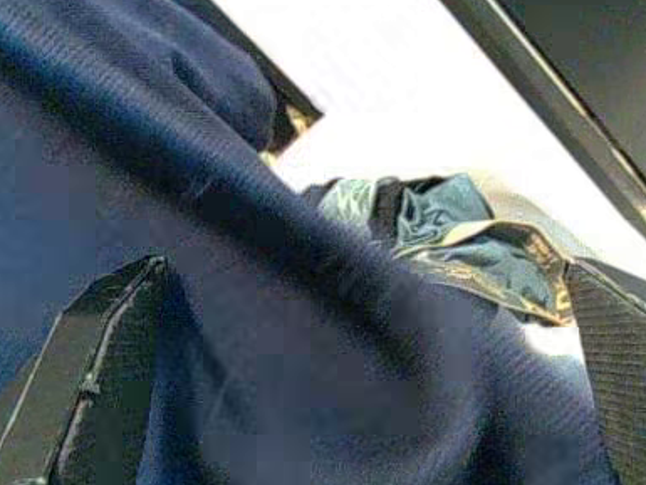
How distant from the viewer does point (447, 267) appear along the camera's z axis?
23.01 inches

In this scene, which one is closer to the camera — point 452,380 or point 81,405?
point 81,405

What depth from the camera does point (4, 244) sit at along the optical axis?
0.363 ft

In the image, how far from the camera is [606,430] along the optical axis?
0.100 meters

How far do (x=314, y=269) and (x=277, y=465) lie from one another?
3.1 centimetres

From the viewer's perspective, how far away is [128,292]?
94 millimetres

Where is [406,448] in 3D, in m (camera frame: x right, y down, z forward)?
(0.012, 0.030, 0.103)

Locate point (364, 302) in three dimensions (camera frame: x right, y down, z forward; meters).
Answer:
(0.007, 0.009, 0.111)

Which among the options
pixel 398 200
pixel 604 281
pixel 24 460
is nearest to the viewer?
pixel 24 460

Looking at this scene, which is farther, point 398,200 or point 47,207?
point 398,200

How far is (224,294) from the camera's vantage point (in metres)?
0.113

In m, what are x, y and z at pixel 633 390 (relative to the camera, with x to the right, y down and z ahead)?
(0.042, 0.020, 0.094)

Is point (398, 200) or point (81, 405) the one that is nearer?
point (81, 405)

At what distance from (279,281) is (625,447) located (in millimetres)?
57

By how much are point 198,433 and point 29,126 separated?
56 millimetres

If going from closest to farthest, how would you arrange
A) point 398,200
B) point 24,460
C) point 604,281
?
point 24,460
point 604,281
point 398,200

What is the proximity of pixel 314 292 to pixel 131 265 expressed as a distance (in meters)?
0.032

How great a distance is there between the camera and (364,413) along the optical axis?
10.8 centimetres

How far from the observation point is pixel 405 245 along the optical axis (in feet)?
2.072

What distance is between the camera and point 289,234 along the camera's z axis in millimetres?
111

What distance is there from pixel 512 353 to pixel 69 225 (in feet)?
0.243

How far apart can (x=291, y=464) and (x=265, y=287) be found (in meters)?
0.028

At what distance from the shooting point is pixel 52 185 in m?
0.108
